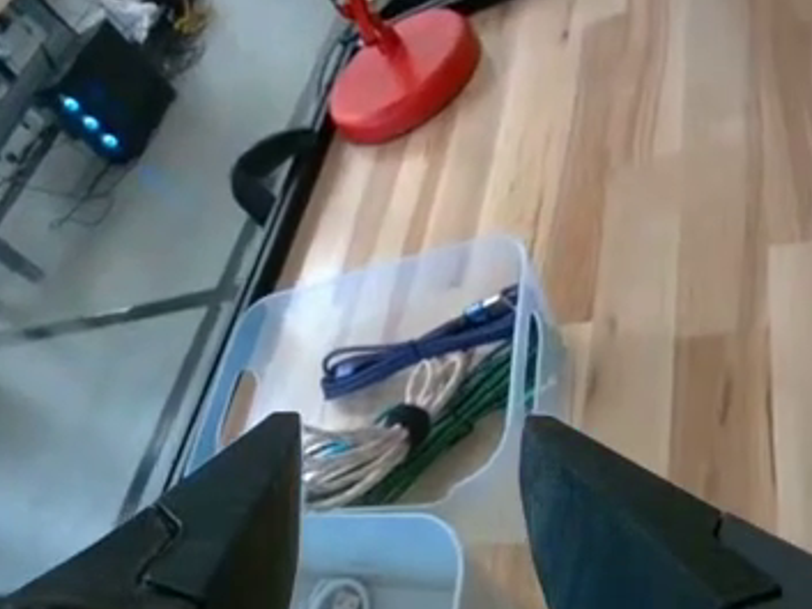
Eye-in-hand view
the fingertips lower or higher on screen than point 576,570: Higher.
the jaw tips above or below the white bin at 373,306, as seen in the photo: Below.
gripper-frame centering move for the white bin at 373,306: Right 0.3 inches and down 4.3 inches.
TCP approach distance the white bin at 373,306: 16.4 inches.
